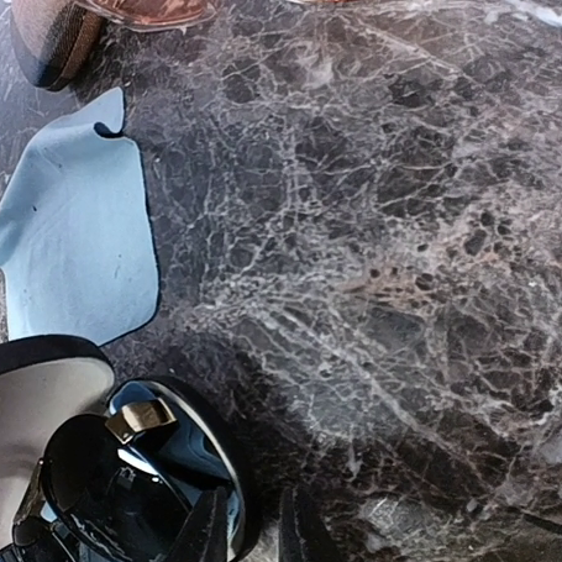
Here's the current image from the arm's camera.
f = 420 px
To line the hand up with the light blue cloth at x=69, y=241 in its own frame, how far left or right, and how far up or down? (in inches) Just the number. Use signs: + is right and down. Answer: (-3.2, -1.2)
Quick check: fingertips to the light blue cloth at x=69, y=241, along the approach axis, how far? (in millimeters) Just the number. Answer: 107
